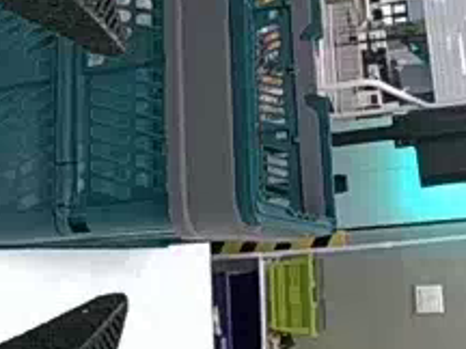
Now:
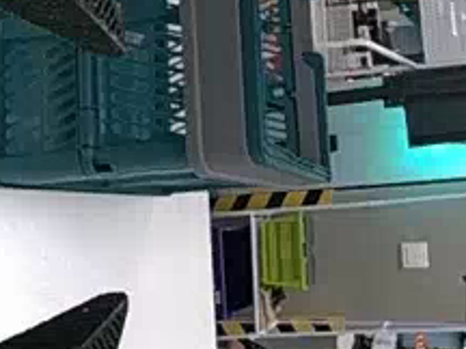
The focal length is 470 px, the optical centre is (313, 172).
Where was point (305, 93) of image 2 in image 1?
[308, 137]
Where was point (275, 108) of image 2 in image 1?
[276, 154]
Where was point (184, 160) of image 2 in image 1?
[165, 221]
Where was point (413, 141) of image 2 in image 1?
[424, 180]
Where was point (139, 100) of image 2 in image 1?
[121, 152]
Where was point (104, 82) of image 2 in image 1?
[85, 132]
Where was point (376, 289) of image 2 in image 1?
[389, 335]
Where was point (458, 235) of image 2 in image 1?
out of view
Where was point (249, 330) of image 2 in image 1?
out of view
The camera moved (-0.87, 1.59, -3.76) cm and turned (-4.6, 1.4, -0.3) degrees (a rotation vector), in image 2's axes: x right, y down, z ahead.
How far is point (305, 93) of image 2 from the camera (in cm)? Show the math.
Match in image 1: (308, 137)
Lens distortion: small
With the camera's turn undone = (308, 137) rotated by (4.6, -1.4, 0.3) degrees = (297, 99)
Disparity in x = 297 - 305 = -8 px, too small to triangulate
Depth ≈ 63.2 cm
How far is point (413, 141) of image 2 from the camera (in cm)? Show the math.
Match in image 1: (424, 180)
Lens distortion: small
With the camera's turn undone = (424, 180) rotated by (4.6, -1.4, 0.3) degrees = (412, 143)
Disparity in y = 143 - 141 = 2 px, too small to triangulate
Depth ≈ 170.4 cm
